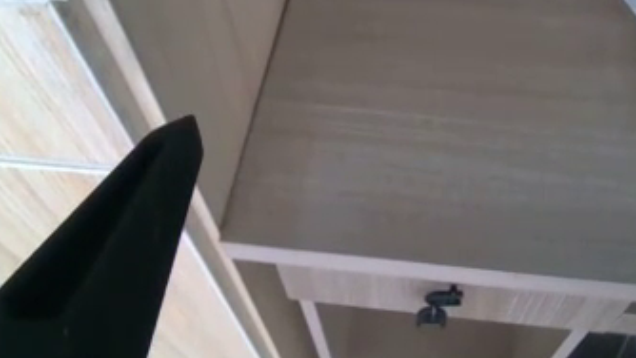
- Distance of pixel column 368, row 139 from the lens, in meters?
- 0.493 m
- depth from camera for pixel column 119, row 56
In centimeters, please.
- 29.9 cm
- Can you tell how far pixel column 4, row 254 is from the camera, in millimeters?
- 502 mm
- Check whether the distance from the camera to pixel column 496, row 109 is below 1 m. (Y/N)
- Y
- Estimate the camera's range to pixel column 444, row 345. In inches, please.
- 38.9 in
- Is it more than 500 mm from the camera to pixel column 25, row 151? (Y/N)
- N
